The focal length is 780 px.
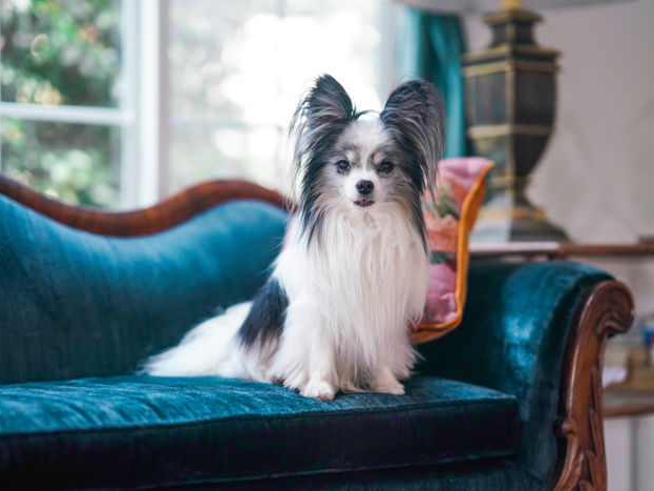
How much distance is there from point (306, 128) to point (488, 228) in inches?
46.8

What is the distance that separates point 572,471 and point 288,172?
1.02 m

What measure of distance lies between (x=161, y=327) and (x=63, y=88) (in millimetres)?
1108

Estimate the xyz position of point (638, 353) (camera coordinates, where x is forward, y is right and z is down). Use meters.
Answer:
(2.91, 1.16, 0.40)

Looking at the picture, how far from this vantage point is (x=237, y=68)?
3141 millimetres

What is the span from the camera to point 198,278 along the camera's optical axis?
2343 millimetres

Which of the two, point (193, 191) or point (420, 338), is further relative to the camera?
point (193, 191)

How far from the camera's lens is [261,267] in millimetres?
2461

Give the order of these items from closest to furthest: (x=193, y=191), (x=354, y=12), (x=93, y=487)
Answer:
(x=93, y=487), (x=193, y=191), (x=354, y=12)

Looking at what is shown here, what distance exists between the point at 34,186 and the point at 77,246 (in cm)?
73

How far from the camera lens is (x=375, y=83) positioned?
340 cm

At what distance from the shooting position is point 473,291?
7.28 ft

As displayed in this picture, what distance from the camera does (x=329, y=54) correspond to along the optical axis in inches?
131

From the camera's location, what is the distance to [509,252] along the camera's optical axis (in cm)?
254

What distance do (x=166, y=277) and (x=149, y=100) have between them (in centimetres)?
89

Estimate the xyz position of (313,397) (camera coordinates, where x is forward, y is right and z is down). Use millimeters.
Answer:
(1730, -30, 340)

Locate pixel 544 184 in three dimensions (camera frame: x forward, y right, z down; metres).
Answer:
(3.54, 0.99, -0.28)

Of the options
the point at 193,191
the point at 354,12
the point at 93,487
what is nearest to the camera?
the point at 93,487

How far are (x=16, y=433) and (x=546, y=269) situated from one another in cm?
136

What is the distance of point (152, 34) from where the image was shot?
286 centimetres

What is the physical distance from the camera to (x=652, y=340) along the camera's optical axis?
9.52ft

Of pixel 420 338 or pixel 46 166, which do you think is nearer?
pixel 420 338

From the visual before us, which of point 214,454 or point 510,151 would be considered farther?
point 510,151
